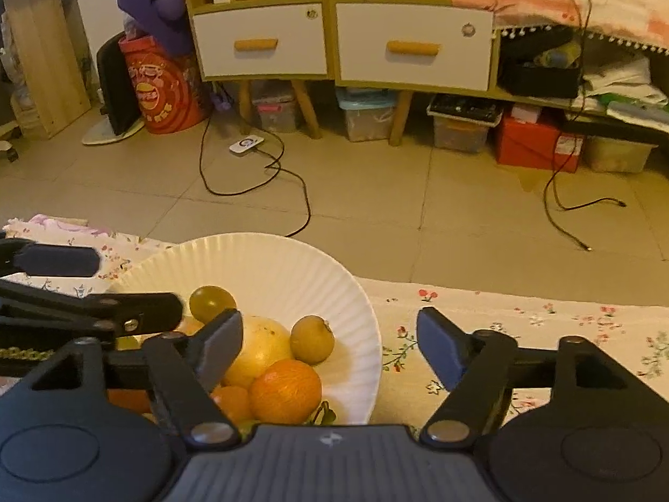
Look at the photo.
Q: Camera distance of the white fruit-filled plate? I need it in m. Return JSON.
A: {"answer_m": 0.271}
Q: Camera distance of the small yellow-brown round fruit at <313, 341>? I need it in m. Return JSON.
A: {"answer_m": 0.210}
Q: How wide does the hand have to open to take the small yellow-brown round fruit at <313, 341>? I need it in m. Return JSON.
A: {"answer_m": 0.024}
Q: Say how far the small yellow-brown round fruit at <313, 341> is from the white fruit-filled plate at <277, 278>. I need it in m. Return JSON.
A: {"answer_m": 0.071}
